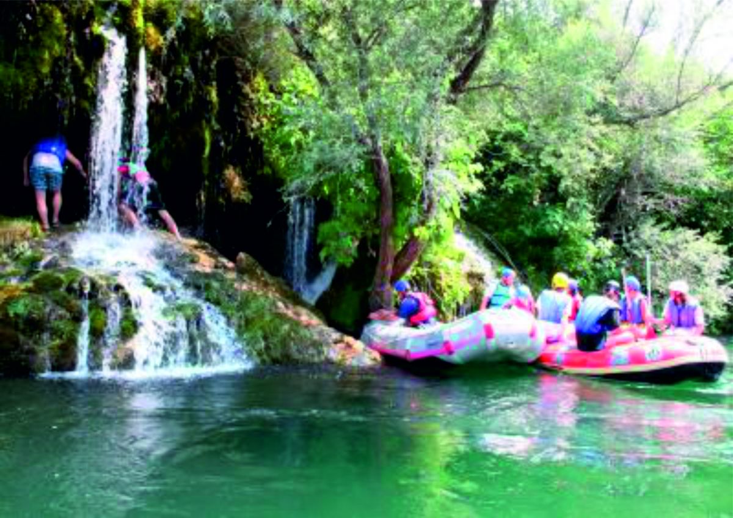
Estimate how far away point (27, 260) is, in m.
10.602
